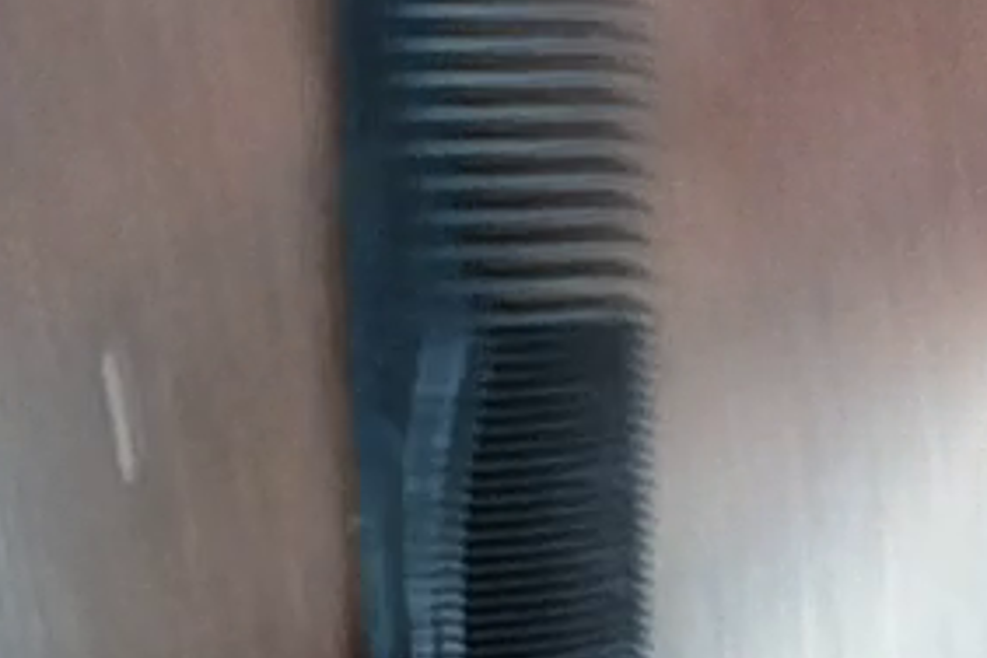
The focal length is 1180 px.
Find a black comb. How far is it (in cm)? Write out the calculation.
Position in the image: (491, 19)
Edge pixels: (350, 280), (644, 274)
Size in pixels = sqrt((644 - 350)**2 + (280 - 274)**2) = 294 px
True size ~ 2.3 cm
Depth = focal length * true size / size in pixels = 1180 * 2.3 / 294 = 9.2 cm
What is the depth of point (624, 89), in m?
0.09
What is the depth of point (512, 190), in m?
0.09
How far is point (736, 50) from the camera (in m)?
0.09
